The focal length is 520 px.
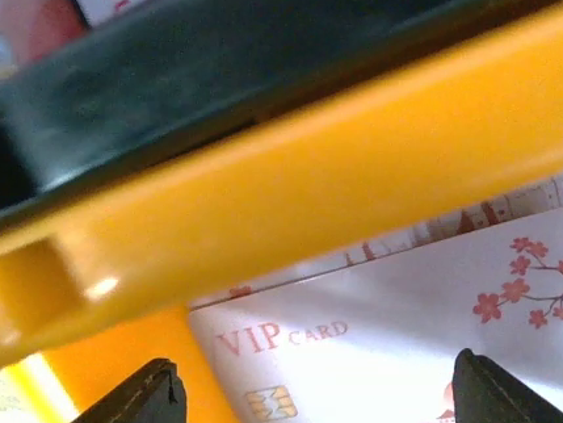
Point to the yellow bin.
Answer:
(354, 142)

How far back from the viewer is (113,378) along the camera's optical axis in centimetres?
10.0

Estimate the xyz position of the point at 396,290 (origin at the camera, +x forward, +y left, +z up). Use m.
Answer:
(0.102, -0.023, -0.016)

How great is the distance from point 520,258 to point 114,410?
0.245 feet

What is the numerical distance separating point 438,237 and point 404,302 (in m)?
0.015

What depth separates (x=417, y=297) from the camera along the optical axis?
101 millimetres

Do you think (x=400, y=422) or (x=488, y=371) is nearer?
(x=488, y=371)

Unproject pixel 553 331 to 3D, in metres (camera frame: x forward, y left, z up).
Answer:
(0.097, -0.053, -0.024)

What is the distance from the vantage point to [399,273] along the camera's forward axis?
3.97 inches

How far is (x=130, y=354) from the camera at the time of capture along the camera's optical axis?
0.104 metres

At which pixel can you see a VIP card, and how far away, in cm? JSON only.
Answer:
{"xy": [420, 351], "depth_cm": 10.4}

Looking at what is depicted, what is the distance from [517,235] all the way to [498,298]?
0.013 metres

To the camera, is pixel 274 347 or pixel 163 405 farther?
pixel 274 347

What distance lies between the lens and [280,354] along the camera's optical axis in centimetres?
11.1

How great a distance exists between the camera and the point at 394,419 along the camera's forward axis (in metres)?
0.110

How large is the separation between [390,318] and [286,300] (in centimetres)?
2.2

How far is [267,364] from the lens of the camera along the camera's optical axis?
11.3 cm

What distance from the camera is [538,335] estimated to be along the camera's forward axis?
0.098 meters
